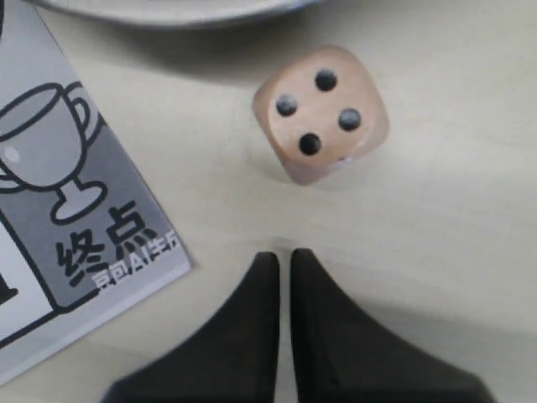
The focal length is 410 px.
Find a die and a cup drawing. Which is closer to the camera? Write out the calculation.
Die: at (323, 112), depth ≈ 10.3 cm
Cup drawing: at (75, 209), depth ≈ 14.0 cm
Comparison: 10.3 < 14.0
Answer: die
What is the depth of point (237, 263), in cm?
13.8
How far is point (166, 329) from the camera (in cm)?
14.0
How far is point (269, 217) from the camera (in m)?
0.136
